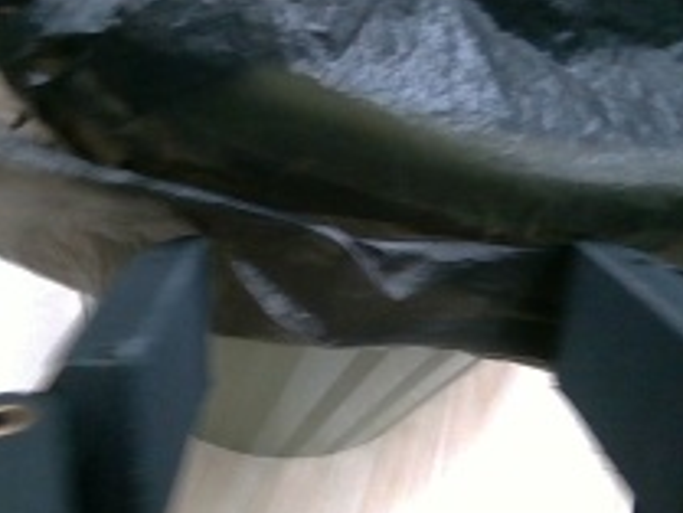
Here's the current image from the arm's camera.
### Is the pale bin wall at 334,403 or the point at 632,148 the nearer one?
point at 632,148

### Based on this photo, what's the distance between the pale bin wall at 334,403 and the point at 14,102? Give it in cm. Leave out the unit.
13.8

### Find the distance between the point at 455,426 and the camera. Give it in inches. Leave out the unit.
11.4

